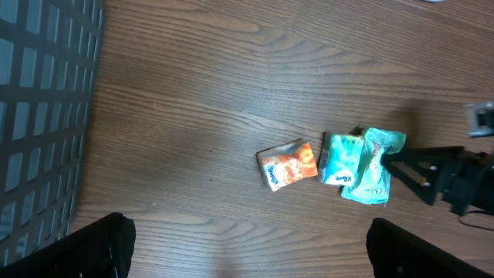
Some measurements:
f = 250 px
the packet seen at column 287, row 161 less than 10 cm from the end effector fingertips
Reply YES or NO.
NO

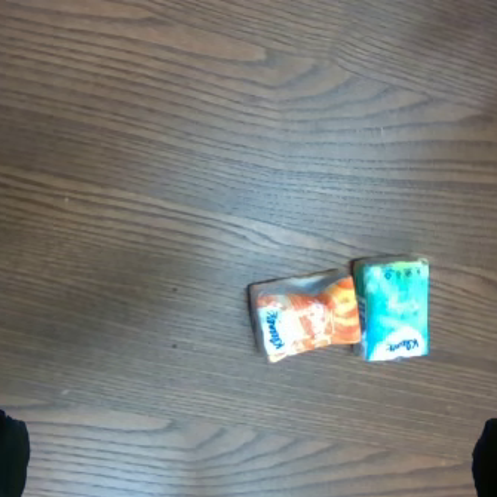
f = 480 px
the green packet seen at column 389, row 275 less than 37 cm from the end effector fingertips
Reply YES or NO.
YES

